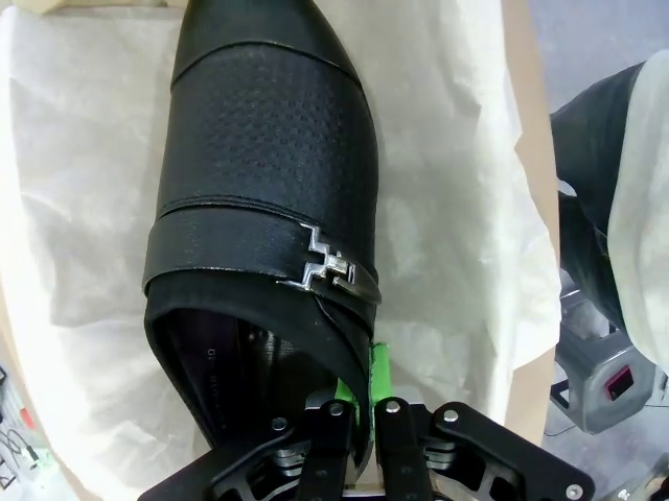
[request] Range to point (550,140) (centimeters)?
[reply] 22 cm
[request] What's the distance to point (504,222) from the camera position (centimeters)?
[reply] 12 cm
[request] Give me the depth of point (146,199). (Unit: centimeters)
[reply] 19 cm
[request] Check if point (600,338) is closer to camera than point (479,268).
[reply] no
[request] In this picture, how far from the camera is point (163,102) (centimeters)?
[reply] 20 cm
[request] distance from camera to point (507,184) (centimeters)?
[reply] 12 cm
